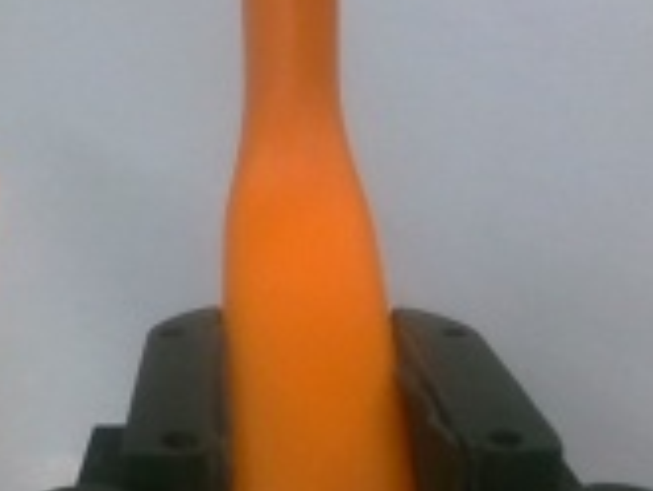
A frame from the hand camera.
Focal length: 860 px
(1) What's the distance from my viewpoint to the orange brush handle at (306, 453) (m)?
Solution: approximately 0.091m
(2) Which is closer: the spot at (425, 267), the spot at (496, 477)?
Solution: the spot at (496, 477)
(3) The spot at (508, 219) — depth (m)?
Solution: approximately 0.219m
